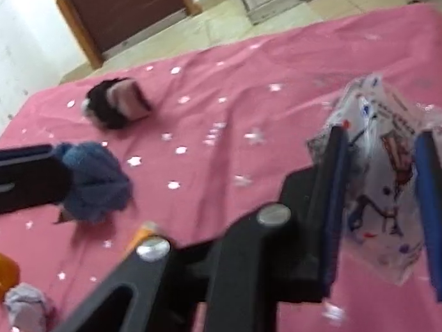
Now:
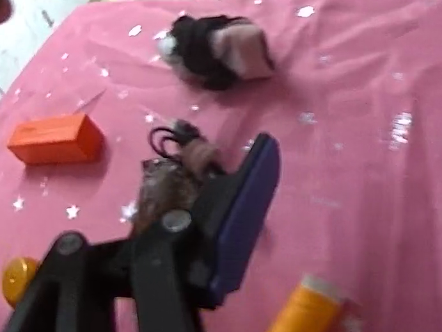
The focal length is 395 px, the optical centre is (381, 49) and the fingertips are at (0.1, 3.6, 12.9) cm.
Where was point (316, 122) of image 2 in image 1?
[171, 138]
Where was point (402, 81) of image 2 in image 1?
[224, 103]
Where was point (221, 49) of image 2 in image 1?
[113, 101]
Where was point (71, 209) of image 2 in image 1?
[28, 225]
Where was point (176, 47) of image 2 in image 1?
[89, 104]
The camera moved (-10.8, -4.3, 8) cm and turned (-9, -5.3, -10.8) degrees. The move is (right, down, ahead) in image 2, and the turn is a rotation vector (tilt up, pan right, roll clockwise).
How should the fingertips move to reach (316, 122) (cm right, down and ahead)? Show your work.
Same point in image 1: (171, 138)
Lens distortion: too large to triangulate
Depth ≈ 20.9 cm
Right of the camera = (x − centre x) × depth ÷ focal length = (316 − 381) × 20.9 ÷ 395 = -3.4 cm
Down from the camera = (y − centre y) × depth ÷ focal length = (122 − 49) × 20.9 ÷ 395 = 3.9 cm
Offset = (right, down, depth) − fingertips = (-3.4, 3.9, 20.9) − (0.1, 3.6, 12.9) = (-3.5, 0.3, 8.0) cm
Between the fingers? no
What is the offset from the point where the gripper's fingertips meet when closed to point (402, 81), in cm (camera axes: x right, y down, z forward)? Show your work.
Same point in image 1: (224, 103)
Lens distortion: too large to triangulate
Depth ≈ 22.2 cm
Right of the camera = (x − centre x) × depth ÷ focal length = (402 − 381) × 22.2 ÷ 395 = 1.2 cm
Down from the camera = (y − centre y) × depth ÷ focal length = (81 − 49) × 22.2 ÷ 395 = 1.8 cm
Offset = (right, down, depth) − fingertips = (1.2, 1.8, 22.2) − (0.1, 3.6, 12.9) = (1.1, -1.8, 9.3) cm
Between the fingers? no
